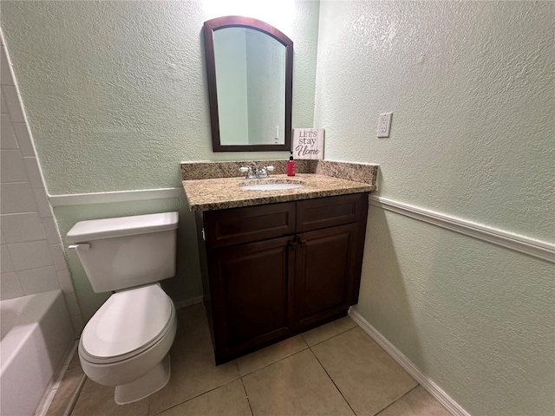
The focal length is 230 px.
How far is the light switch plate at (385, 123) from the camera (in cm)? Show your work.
Edges: (386, 112), (382, 138)
Actual size ≈ 12.6 cm
Size in pixels = sqrt((386 - 382)^2 + (138 - 112)^2) = 26 px
Distance from the camera = focal length * actual size / size in pixels = 230 * 12.6 / 26 = 111.5 cm
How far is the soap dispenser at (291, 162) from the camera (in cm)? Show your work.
Edges: (291, 151), (291, 176)
Actual size ≈ 17.3 cm
Size in pixels = 176 - 151 = 25 px
Distance from the camera = focal length * actual size / size in pixels = 230 * 17.3 / 25 = 159.2 cm
